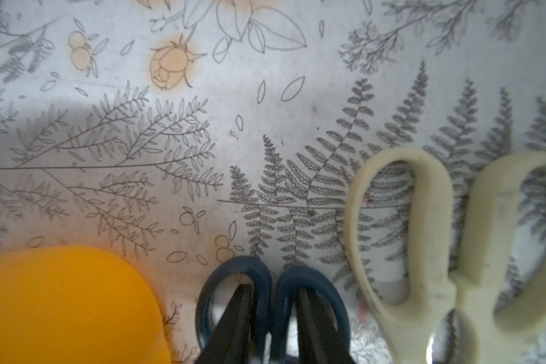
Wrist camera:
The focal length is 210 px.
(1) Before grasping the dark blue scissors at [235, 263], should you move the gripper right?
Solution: no
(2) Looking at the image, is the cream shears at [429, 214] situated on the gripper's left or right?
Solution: right
